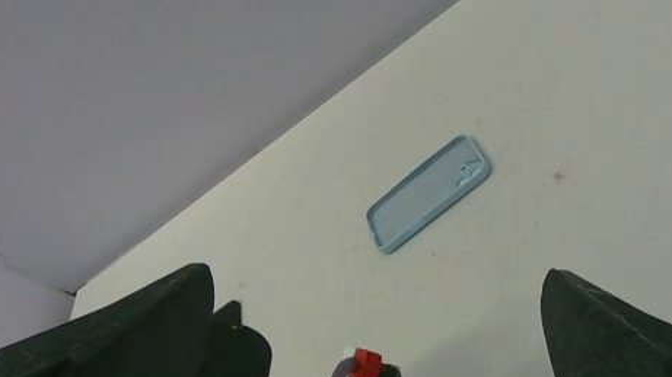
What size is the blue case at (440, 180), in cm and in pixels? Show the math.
Real size ≈ 15.4 cm
Edge pixels: (371, 235), (480, 150)
Apparent size = √((480 - 371)² + (235 - 150)²) = 138 px
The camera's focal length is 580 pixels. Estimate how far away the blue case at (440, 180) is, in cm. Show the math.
Distance = focal length × real size / apparent size = 580 × 15.4 / 138 = 64.7 cm
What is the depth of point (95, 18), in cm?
76.6
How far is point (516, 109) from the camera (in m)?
0.613
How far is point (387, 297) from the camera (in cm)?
59.0
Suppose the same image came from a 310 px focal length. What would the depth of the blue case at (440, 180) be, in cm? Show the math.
Distance = focal length × real size / apparent size = 310 × 15.4 / 138 = 34.6 cm
